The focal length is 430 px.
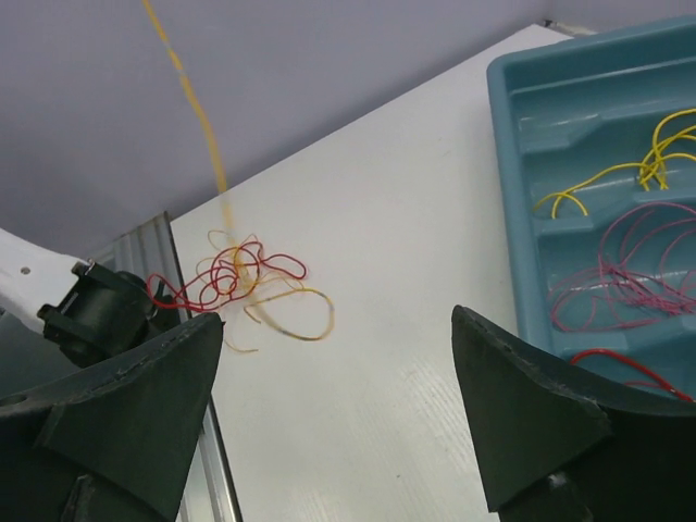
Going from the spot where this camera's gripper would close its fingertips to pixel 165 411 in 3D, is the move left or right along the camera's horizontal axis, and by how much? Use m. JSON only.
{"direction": "left", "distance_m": 0.039}

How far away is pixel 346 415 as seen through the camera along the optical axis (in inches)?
15.65

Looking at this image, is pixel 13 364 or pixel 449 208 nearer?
pixel 449 208

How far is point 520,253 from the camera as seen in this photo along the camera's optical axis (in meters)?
0.348

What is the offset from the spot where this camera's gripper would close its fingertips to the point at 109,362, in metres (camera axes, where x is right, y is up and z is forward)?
(-0.050, -0.003, -0.052)

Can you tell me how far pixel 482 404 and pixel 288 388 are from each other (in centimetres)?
34.6

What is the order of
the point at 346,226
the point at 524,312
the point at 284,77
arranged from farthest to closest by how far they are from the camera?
the point at 284,77 > the point at 346,226 > the point at 524,312

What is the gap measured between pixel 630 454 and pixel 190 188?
694 mm

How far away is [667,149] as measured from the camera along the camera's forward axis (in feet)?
1.475

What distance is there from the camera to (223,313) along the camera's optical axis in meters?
0.524

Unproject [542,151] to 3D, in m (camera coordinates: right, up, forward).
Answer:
(0.214, 0.126, 0.477)

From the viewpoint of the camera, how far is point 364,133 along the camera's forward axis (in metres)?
0.677

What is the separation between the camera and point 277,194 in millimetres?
643

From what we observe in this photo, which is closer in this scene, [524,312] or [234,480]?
[524,312]

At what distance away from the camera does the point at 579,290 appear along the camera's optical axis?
0.402m

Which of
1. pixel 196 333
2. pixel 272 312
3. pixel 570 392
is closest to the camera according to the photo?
pixel 570 392

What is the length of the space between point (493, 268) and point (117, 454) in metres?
0.421

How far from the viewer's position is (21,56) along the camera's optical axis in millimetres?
484

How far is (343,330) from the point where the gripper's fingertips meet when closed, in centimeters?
31.4

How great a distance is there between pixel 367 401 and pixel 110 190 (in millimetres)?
486

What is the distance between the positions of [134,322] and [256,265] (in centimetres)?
18.5

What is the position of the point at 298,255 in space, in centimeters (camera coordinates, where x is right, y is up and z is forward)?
(-6.6, 1.2, 55.0)

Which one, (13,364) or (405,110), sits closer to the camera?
(13,364)

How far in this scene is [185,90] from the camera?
1.901 ft

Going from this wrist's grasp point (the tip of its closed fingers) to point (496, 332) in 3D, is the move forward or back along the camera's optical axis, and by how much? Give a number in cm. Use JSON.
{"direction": "back", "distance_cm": 3.3}

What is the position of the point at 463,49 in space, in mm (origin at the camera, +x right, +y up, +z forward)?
(193, 365, 724)

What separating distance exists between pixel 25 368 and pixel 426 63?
744 millimetres
